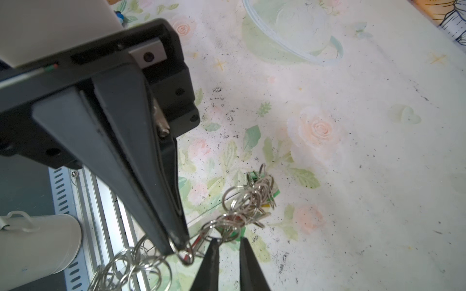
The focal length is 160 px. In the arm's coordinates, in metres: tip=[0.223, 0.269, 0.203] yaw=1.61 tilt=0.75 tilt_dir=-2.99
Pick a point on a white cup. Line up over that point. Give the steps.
White cup: at (38, 246)
Going straight down, the gripper lands at: (231, 235)
Offset right in the picture: about -0.281 m
Offset up in the picture: about -0.030 m
Picture right, in the arm's axes = (cos(yaw), sin(yaw)) = (cos(1.61), sin(1.61)) = (-0.039, 0.999)
Picture up, in the arm's axes = (-sin(yaw), cos(yaw)) = (-0.999, -0.039)
Move = offset right * picture right + offset up * picture up = -0.281 * (-0.039, 0.999) + (-0.030) * (-0.999, -0.039) = (0.041, -0.280) m
Target = tip + move = (0.223, 0.269) + (0.041, -0.280) = (0.264, -0.011) m
Length of the move = sqrt(0.041^2 + (-0.280)^2) = 0.283 m
Lined up already (within 0.02 m)? 0.283 >= 0.02, so no
